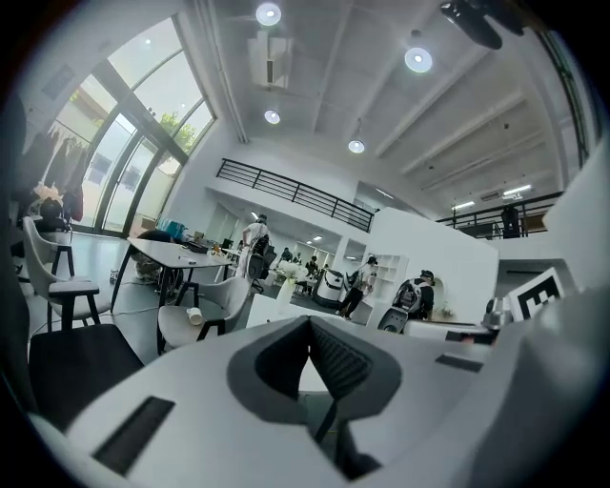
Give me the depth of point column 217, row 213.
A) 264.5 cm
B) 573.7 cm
B

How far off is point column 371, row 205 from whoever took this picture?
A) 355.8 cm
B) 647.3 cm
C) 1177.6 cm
B

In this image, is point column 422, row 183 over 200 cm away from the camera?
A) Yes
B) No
A

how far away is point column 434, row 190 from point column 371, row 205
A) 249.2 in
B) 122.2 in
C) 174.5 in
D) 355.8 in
B

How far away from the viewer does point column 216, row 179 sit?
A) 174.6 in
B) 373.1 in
A

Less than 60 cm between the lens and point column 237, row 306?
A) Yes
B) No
B

